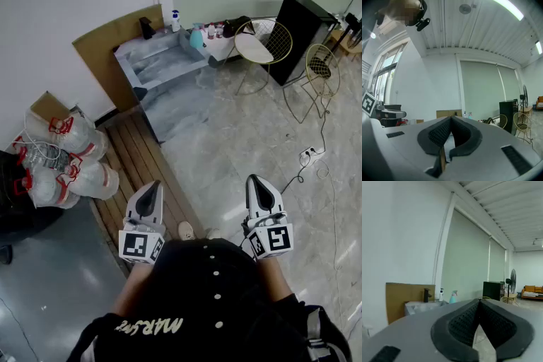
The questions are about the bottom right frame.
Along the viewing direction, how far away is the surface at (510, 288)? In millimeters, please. about 2085 mm
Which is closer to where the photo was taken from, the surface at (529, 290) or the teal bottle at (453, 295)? the teal bottle at (453, 295)
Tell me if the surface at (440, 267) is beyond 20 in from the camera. yes
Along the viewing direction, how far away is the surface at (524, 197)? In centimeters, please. about 90.4 cm
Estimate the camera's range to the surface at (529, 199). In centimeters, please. about 86.8 cm
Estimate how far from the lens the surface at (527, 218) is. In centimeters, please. about 141.2 cm
